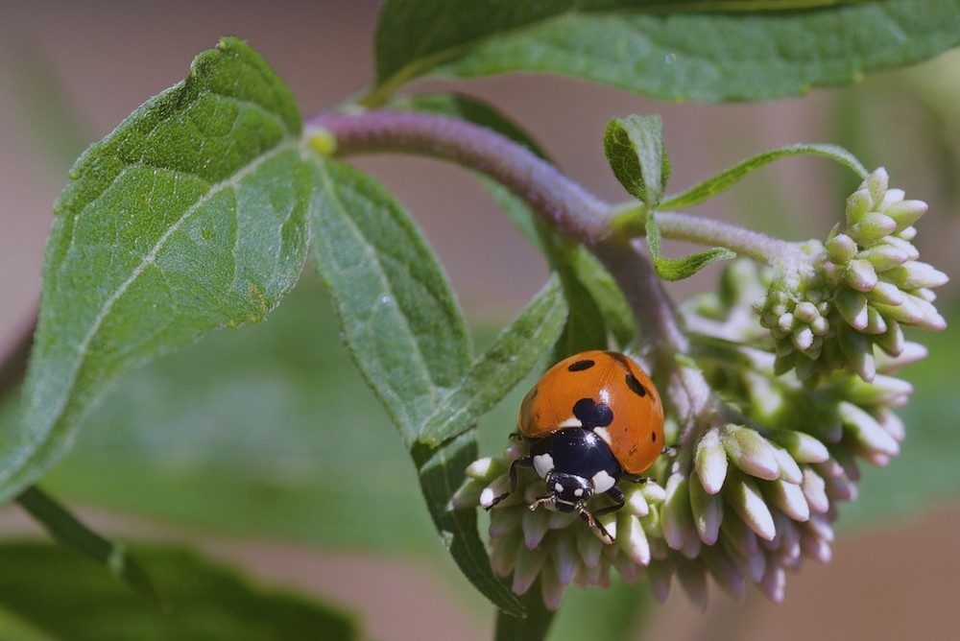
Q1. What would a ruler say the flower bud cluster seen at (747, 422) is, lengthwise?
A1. around 21 millimetres

